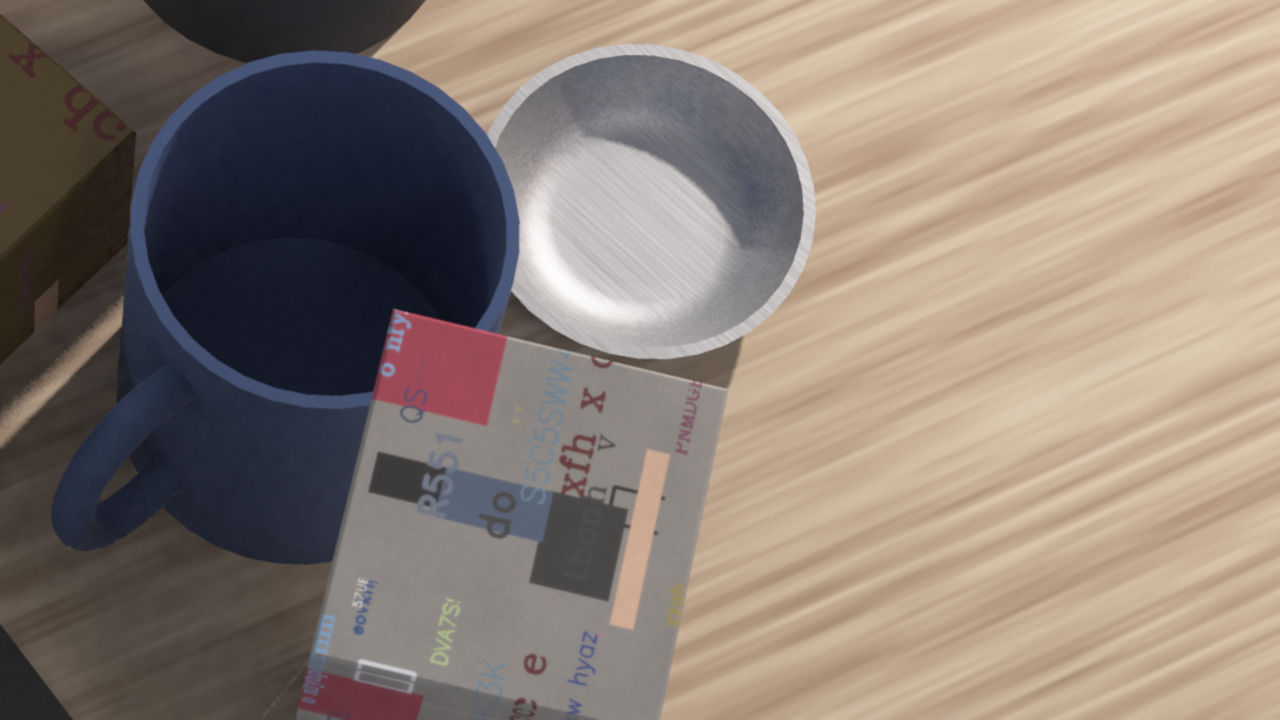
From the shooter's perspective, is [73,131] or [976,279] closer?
[73,131]

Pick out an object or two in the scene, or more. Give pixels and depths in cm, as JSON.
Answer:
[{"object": "bowl", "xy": [653, 200], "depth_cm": 114.8}]

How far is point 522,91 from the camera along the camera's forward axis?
3.737ft

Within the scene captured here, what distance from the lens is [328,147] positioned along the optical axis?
1.081 metres

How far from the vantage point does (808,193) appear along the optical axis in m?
1.139

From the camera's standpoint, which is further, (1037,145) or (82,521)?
(1037,145)

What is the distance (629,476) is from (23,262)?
0.764 feet

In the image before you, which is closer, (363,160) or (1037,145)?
(363,160)

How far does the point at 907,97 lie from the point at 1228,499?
133 millimetres

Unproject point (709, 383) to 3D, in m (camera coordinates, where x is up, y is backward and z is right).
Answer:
(-0.006, -1.136, 0.017)

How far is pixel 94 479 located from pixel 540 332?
15.5 centimetres

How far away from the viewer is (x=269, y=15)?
1125mm

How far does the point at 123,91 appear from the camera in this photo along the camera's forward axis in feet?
3.752

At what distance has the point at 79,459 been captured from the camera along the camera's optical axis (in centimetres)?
101.9

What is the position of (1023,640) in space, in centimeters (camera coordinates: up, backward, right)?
(-6.9, -112.2, 9.5)

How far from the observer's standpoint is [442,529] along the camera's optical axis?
0.879 m

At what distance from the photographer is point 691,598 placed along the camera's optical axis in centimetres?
111.4

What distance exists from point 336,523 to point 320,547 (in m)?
0.016
